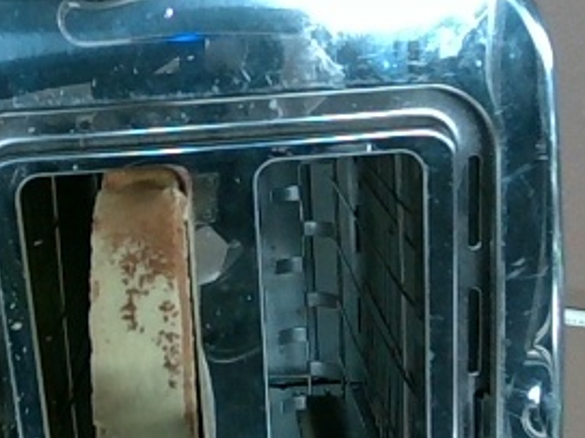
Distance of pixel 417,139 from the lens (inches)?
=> 7.2
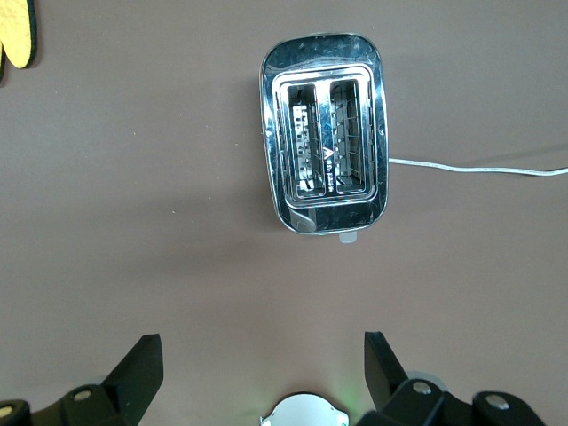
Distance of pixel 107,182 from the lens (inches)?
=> 24.5
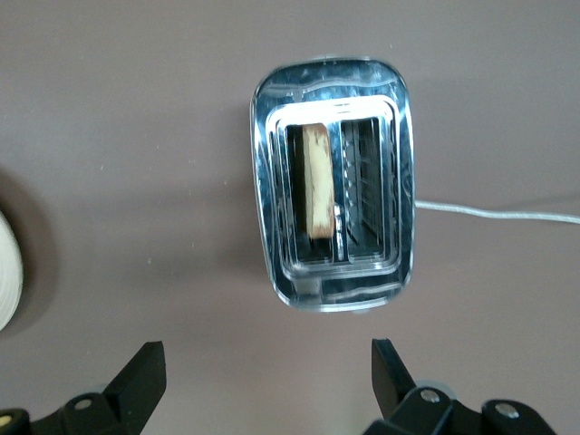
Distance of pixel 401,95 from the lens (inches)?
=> 12.5
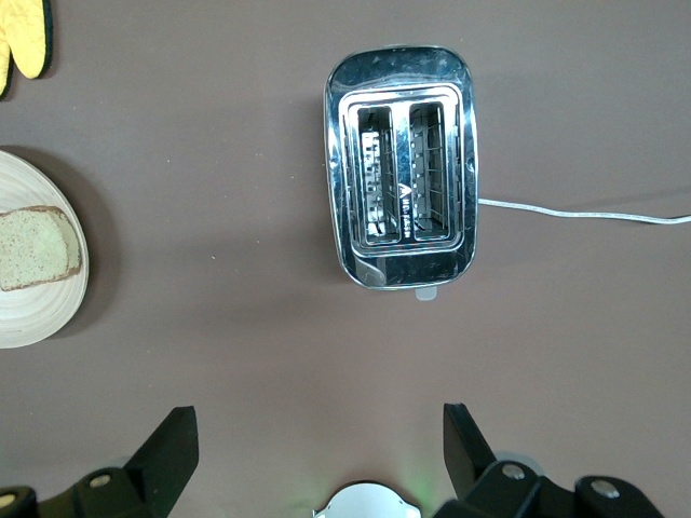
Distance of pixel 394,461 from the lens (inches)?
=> 27.9
